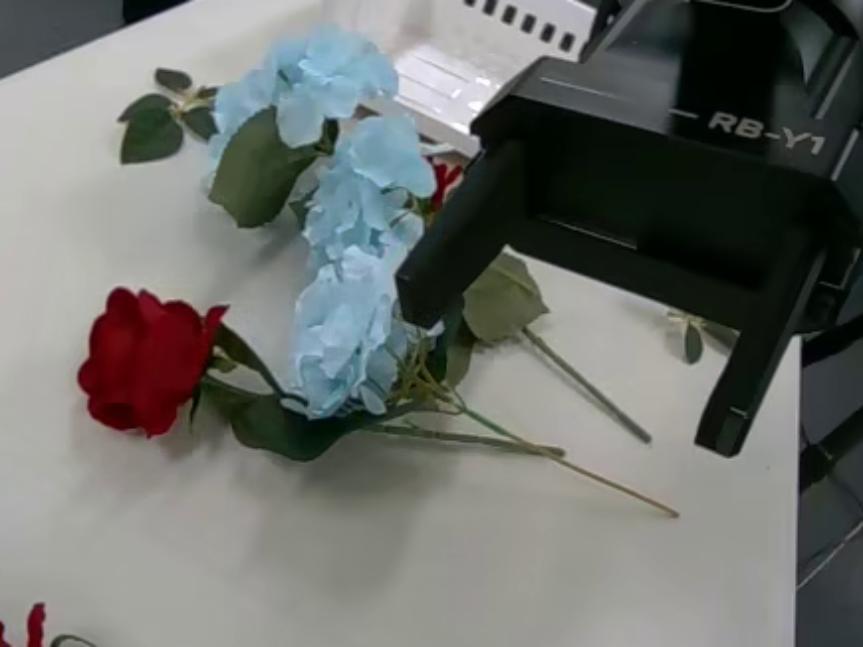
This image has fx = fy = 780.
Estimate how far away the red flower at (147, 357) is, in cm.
44.6
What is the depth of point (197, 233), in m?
0.590
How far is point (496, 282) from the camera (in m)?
0.603
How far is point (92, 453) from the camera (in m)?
0.436
